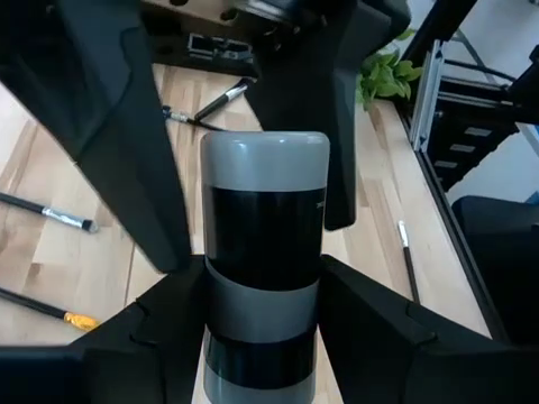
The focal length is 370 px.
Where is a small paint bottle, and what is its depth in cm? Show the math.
Position in the image: (267, 258)
Opposite edges: (204, 267), (320, 267)
Apparent span = 320 - 204 = 116 px
Actual span ≈ 2.9 cm
Depth = focal length * actual span / apparent span = 370 * 2.9 / 116 = 9.2 cm
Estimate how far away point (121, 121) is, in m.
0.072
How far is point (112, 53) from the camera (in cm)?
7.3
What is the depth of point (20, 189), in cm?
36.2
